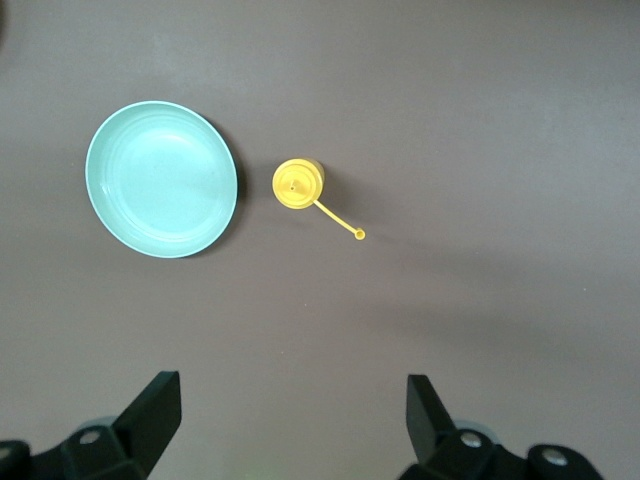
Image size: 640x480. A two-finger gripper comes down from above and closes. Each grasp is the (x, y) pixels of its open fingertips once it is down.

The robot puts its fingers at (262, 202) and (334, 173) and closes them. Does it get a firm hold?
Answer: Yes

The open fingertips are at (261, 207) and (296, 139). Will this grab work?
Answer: No

